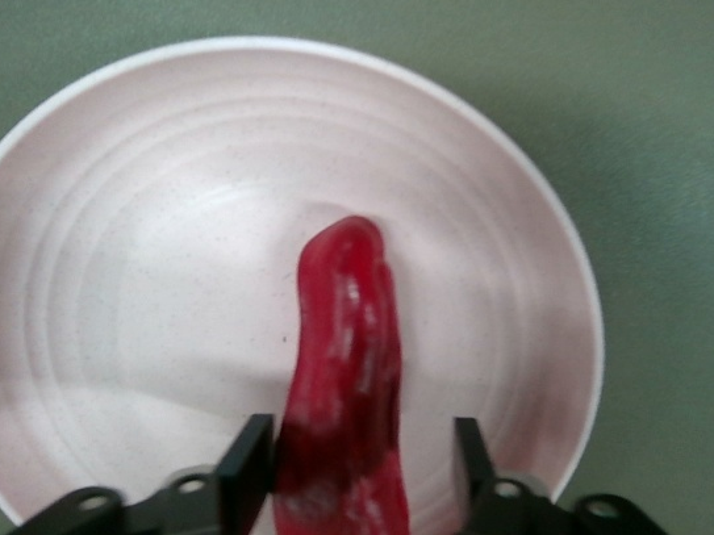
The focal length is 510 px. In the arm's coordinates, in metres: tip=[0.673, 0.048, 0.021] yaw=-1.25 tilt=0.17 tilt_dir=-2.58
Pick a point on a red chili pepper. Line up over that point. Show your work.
Red chili pepper: at (339, 498)
Spot straight below the gripper: (362, 461)
Error right in the image ≈ -0.007 m
Error up in the image ≈ 0.002 m
Image right, in the arm's axes = (cos(yaw), sin(yaw)) = (cos(-1.25), sin(-1.25)) = (0.315, -0.949)
Image up, in the arm's axes = (-sin(yaw), cos(yaw)) = (0.949, 0.315)
Move = error right × image right + error up × image up = -0.007 × (0.315, -0.949) + 0.002 × (0.949, 0.315) = (0.000, 0.007) m
New position = tip + move = (0.673, 0.048) + (0.000, 0.007) = (0.673, 0.055) m
Distance to move = √(0.000² + 0.007²) = 0.007 m
Lined up to begin with (within 0.02 m)? 0.007 < 0.02, so yes
